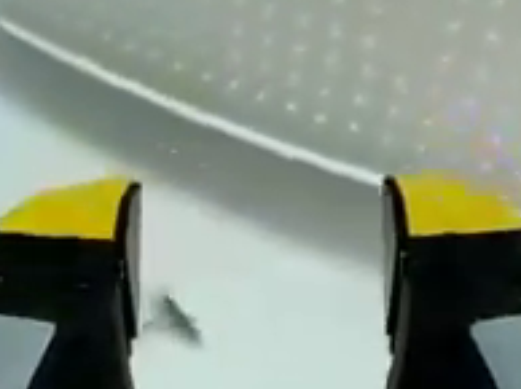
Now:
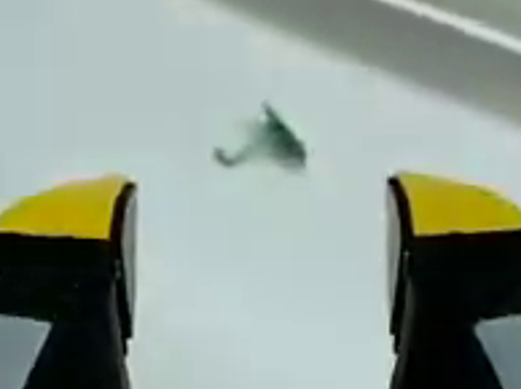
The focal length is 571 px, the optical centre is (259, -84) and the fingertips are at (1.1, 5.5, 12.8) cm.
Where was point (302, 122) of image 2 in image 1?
[195, 299]
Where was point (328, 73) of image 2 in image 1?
[232, 242]
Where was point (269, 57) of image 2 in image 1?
[172, 226]
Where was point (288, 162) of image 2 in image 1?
[185, 338]
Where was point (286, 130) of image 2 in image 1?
[178, 310]
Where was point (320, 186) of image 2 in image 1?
[222, 355]
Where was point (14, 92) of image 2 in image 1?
out of view
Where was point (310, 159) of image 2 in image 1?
[209, 332]
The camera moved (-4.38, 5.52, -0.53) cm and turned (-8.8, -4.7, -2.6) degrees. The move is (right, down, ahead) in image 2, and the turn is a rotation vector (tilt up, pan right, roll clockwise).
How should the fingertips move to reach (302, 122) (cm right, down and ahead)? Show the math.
Match in image 1: (195, 299)
Lens distortion: too large to triangulate
Depth ≈ 33.4 cm
Right of the camera ≈ 2.6 cm
Down from the camera ≈ 12.7 cm
From the fingertips = (right, down, depth) - fingertips = (2.6, 12.7, 33.4) - (1.1, 5.5, 12.8) = (1.5, 7.2, 20.6) cm
Would the fingertips close on that exact spot? no
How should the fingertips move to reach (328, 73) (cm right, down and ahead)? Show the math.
Match in image 1: (232, 242)
Lens distortion: too large to triangulate
Depth ≈ 37.5 cm
Right of the camera ≈ 4.7 cm
Down from the camera ≈ 10.7 cm
From the fingertips = (right, down, depth) - fingertips = (4.7, 10.7, 37.5) - (1.1, 5.5, 12.8) = (3.6, 5.2, 24.7) cm
Would the fingertips close on that exact spot? no
